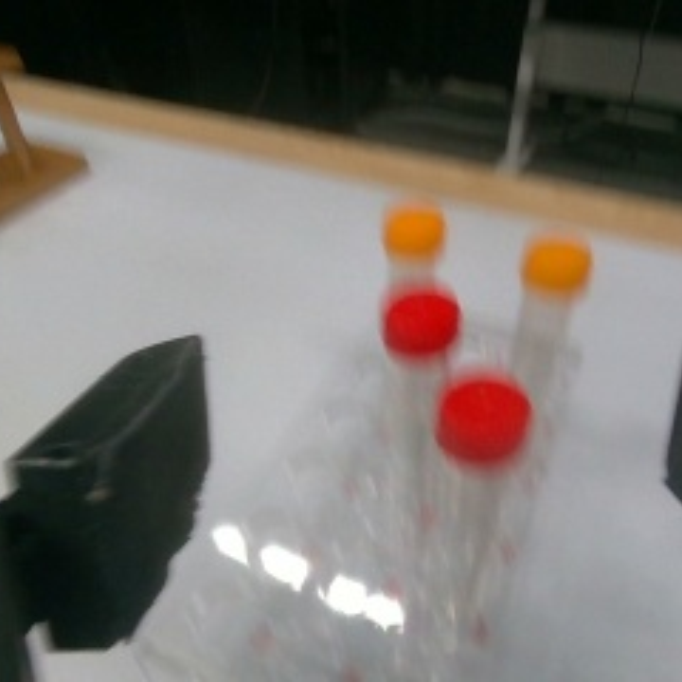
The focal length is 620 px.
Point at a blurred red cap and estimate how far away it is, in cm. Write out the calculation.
Location: (484, 419)
Opposite edges: (460, 464), (502, 380)
Span in pixels = √((502 − 460)² + (464 − 380)²) = 94 px
Real span ≈ 2.1 cm
Distance from the camera = focal length × real span ÷ span in pixels = 620 × 2.1 ÷ 94 = 13.9 cm
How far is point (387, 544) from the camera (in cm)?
24.6
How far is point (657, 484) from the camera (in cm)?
26.9
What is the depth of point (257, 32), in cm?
152.5
